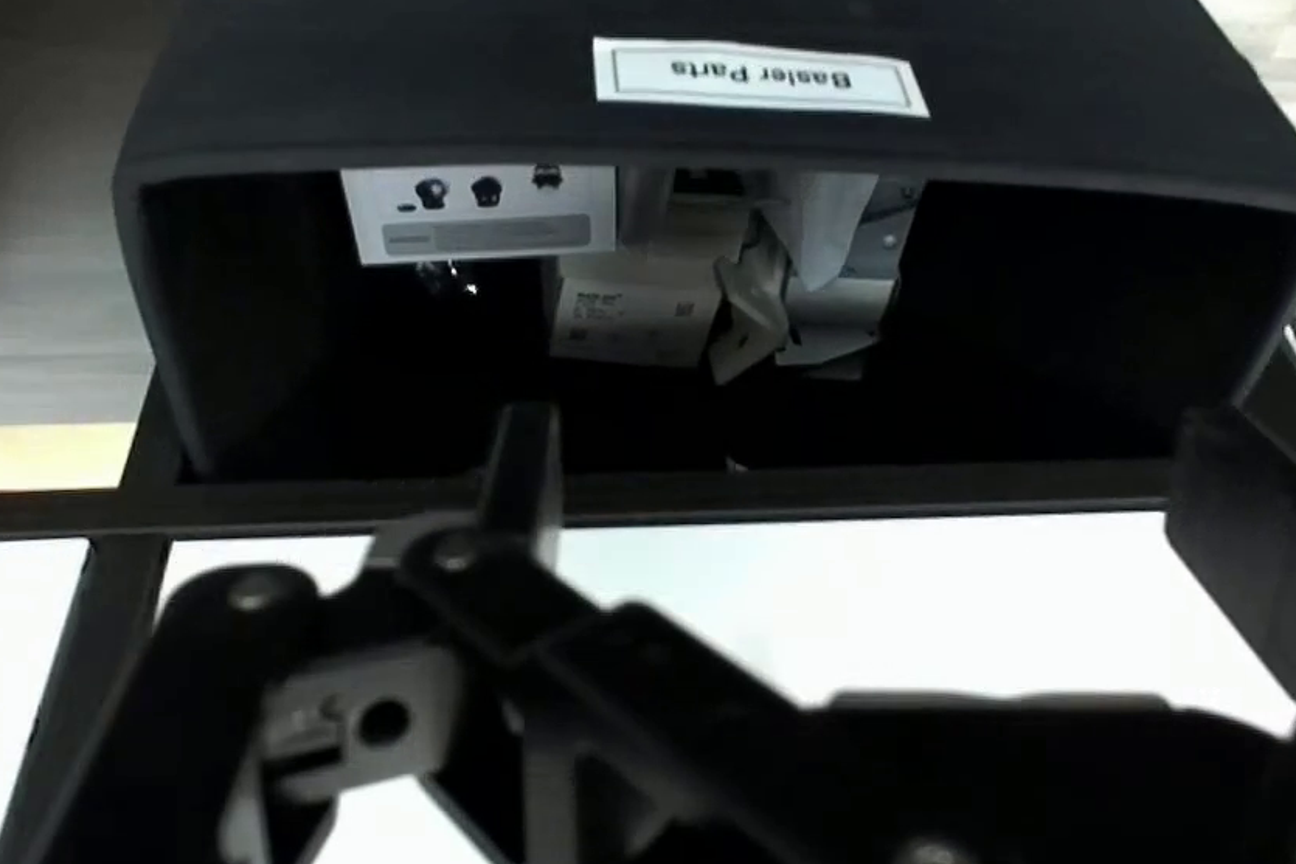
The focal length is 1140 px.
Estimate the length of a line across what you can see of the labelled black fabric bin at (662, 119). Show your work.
Real span ≈ 31.5 cm
Edge pixels: (132, 125), (1280, 113)
Span in pixels = √((1280 - 132)² + (125 - 113)²) = 1148 px
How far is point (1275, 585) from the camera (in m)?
0.13
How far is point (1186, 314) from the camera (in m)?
0.40
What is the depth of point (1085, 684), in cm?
31.6
